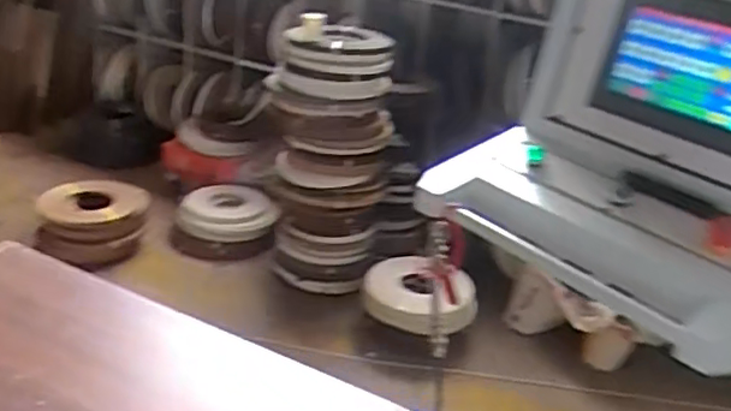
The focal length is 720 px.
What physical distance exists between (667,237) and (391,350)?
1858 millimetres

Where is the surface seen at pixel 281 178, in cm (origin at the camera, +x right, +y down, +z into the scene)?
(-33.6, -11.1, 292.4)

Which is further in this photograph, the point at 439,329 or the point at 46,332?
the point at 439,329

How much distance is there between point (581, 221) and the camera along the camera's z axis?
96.8 cm

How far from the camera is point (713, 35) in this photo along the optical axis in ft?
3.100

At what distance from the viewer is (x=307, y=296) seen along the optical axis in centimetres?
291.9

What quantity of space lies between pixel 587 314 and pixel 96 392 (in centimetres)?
209.8

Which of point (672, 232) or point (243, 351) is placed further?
point (243, 351)

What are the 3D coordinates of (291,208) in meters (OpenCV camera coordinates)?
(-0.299, 0.011, 2.950)

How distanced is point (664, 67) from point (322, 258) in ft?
6.744

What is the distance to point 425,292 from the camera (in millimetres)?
2657

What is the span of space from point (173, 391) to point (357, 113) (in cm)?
190.4

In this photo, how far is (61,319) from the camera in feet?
3.677

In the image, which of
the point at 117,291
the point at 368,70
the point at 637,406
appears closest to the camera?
the point at 117,291

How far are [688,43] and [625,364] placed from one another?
205.5 cm

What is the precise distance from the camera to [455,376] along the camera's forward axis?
8.523 feet

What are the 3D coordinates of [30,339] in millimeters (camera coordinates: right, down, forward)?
(-486, 194, 1079)

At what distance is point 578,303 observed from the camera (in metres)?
2.720

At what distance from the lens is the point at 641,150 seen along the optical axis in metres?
1.039

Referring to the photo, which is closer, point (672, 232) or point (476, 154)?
point (672, 232)

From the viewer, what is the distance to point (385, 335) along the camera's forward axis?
2690mm

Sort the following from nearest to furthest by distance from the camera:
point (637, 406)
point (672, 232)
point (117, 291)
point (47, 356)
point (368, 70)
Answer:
1. point (672, 232)
2. point (47, 356)
3. point (117, 291)
4. point (637, 406)
5. point (368, 70)

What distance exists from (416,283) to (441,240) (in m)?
1.656
